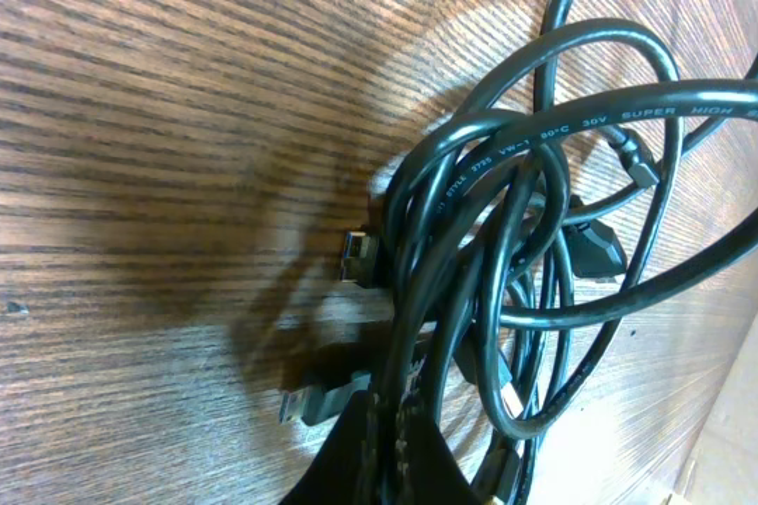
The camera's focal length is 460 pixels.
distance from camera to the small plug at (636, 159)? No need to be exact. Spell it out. One hundred sixty-one millimetres
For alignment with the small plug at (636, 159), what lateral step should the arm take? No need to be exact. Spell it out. Right by eighty-eight millimetres
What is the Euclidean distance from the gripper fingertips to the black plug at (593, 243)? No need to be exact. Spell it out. One hundred seven millimetres
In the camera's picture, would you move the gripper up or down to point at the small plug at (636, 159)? Up
